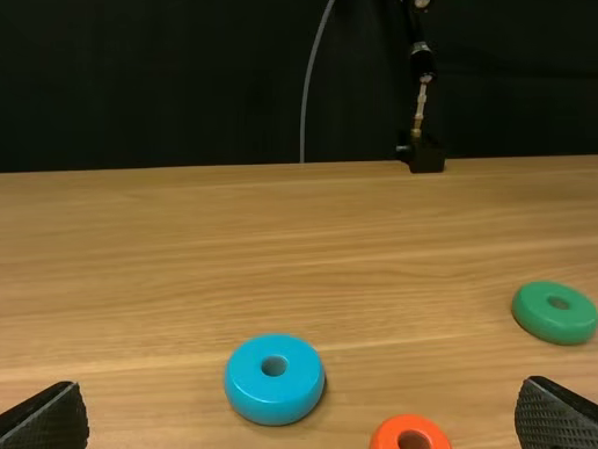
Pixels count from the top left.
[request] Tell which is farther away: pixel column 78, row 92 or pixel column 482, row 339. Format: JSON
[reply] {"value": "pixel column 78, row 92"}
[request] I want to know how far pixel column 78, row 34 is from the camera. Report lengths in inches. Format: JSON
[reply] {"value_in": 23.4}
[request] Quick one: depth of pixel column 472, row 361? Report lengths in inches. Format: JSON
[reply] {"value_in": 12.1}
